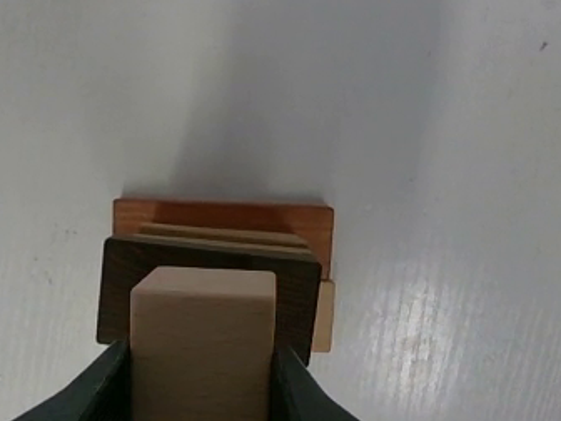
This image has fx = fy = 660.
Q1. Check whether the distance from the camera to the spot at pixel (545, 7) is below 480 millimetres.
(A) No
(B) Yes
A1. B

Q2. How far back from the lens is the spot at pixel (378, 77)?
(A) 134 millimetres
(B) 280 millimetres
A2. B

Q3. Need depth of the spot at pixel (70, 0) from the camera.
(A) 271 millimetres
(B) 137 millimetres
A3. A

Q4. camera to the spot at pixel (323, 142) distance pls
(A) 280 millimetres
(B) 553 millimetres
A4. A

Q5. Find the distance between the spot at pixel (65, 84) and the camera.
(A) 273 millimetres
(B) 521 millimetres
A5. A

